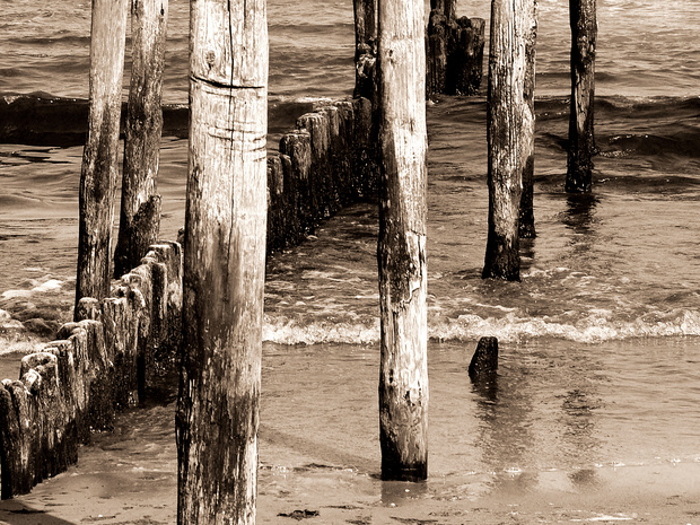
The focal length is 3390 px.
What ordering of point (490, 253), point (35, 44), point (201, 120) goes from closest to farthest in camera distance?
point (201, 120), point (490, 253), point (35, 44)

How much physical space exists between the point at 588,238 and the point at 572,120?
2.60 meters

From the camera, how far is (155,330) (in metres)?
17.1

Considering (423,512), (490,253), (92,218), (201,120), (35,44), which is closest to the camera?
(201,120)

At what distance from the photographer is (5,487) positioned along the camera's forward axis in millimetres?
14112

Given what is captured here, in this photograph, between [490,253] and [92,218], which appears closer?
[92,218]

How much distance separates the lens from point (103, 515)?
13.8 m

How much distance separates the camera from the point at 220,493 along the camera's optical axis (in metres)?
11.4

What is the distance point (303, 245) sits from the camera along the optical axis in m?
23.7

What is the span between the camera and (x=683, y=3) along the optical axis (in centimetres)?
5087

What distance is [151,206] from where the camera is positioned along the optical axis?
19895mm

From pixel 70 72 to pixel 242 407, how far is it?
96.5ft

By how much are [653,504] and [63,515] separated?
2.49 m

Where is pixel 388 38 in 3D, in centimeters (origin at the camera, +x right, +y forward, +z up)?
(16, 1391, 92)

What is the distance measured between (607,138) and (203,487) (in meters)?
22.7

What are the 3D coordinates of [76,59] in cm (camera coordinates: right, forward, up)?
(-339, 4188, 252)

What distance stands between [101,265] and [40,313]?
218 cm

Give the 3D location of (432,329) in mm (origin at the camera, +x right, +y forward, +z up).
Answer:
(497, 20293, -399)

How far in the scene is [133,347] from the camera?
16.6 meters

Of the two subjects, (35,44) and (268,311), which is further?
(35,44)

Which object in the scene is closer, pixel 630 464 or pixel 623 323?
pixel 630 464

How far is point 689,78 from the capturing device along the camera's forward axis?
3960 centimetres

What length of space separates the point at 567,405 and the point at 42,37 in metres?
28.0
